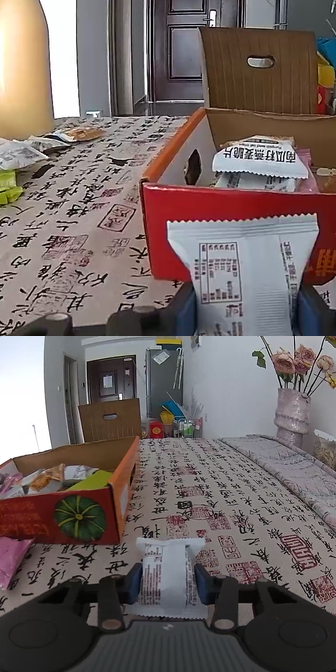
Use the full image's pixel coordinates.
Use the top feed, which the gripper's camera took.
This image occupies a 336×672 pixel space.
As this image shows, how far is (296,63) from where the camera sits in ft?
4.06

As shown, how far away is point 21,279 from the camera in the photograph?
0.27 m

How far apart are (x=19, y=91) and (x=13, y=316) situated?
1.499 feet

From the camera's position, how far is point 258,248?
0.15 metres

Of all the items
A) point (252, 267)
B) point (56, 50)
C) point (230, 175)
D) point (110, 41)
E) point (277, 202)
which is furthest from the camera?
point (110, 41)

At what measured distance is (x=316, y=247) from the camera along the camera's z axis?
0.745 ft

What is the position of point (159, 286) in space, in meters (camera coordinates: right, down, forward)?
(-0.007, 0.078, 0.259)

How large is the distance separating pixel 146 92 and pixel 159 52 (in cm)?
51.0

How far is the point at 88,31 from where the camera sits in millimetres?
2965

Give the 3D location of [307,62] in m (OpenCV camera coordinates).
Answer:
(0.448, -0.358, 1.237)

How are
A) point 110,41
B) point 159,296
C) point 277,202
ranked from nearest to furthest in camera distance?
point 277,202 < point 159,296 < point 110,41

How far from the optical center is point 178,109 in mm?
4375

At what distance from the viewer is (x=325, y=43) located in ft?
8.47

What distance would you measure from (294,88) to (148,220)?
111.5cm

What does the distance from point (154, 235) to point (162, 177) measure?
0.04m

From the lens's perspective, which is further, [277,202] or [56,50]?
[56,50]

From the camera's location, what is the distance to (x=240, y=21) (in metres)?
4.57

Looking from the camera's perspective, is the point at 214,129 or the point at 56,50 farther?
the point at 56,50

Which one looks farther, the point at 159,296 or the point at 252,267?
the point at 159,296

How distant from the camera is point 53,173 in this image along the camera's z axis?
47.9 centimetres

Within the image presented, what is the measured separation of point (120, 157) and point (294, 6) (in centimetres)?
283.7

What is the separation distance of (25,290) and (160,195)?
120 millimetres

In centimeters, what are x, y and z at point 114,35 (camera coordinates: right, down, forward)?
(-56.5, -130.4, 380.6)
